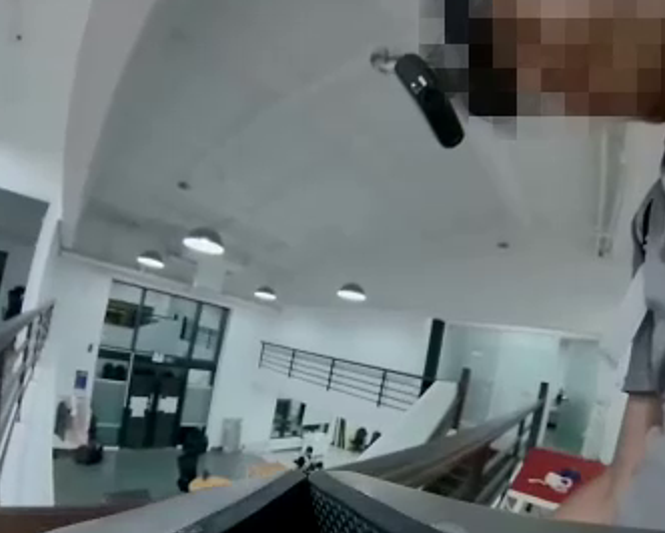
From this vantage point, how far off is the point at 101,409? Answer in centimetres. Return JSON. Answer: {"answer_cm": 653.6}
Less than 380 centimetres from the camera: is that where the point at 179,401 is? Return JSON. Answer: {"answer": false}
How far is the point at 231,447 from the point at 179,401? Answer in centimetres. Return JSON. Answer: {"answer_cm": 254.3}
